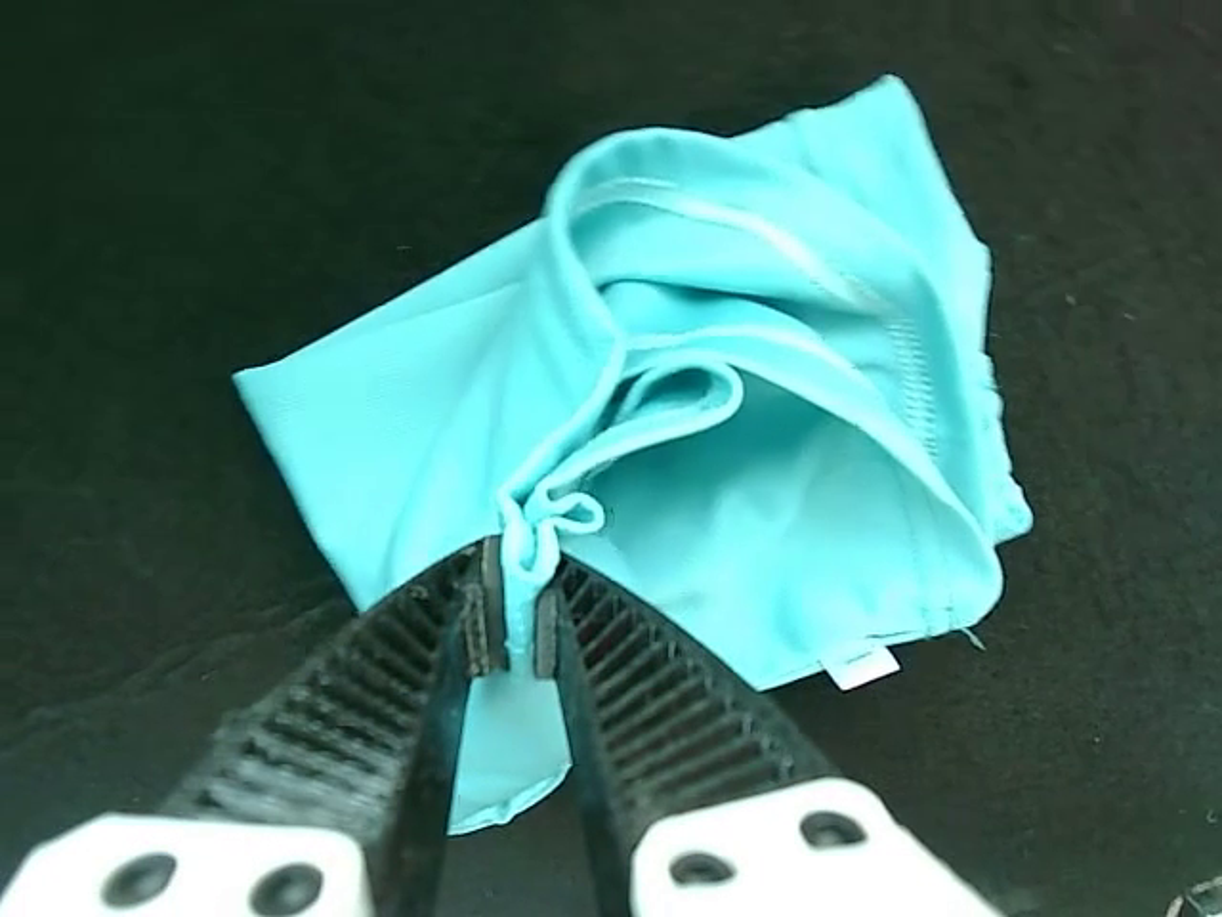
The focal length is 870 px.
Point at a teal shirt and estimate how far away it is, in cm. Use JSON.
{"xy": [711, 383], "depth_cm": 16.2}
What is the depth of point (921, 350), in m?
0.185
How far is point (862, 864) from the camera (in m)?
0.075
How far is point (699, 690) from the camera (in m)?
0.100
